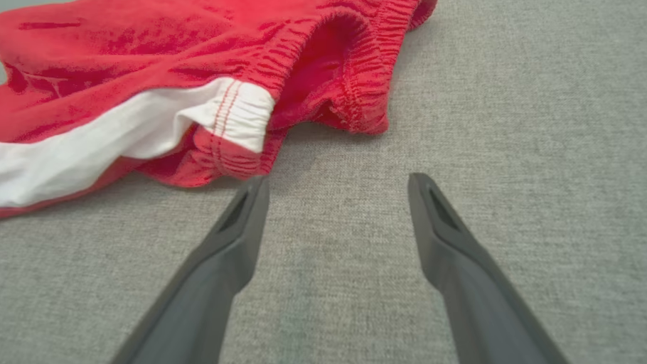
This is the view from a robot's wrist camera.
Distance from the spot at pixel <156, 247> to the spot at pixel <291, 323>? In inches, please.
2.6
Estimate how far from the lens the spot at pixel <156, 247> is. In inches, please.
5.8
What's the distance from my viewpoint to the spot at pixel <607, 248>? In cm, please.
11.6
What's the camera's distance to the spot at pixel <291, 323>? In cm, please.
12.1
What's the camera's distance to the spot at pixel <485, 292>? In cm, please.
7.1
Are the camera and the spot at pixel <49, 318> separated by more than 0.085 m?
Yep.
